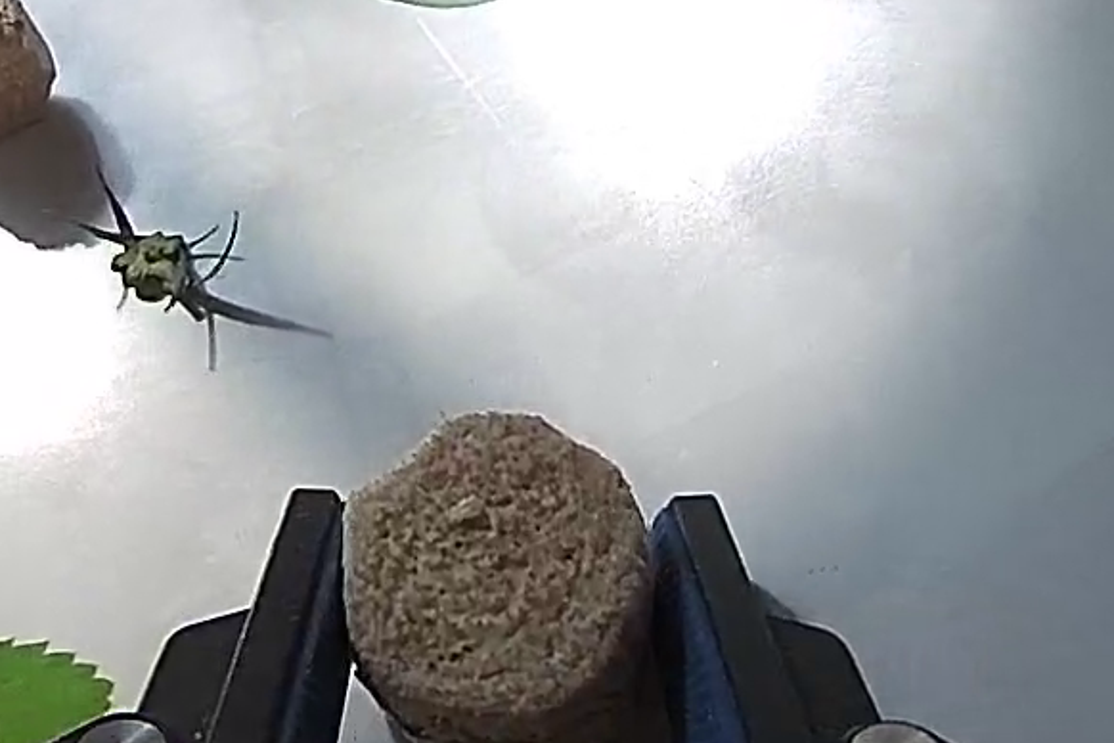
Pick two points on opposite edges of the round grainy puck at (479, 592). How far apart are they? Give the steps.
Real span ≈ 2.8 cm
Edge pixels: (345, 592), (647, 592)
Apparent span = 647 - 345 = 302 px
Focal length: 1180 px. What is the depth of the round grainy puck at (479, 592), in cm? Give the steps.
Depth = focal length · real span / apparent span = 1180 · 2.8 / 302 = 10.9 cm
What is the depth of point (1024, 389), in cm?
12.1
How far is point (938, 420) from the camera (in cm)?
12.6
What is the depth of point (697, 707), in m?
0.097
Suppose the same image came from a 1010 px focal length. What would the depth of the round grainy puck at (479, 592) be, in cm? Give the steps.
Depth = focal length · real span / apparent span = 1010 · 2.8 / 302 = 9.4 cm
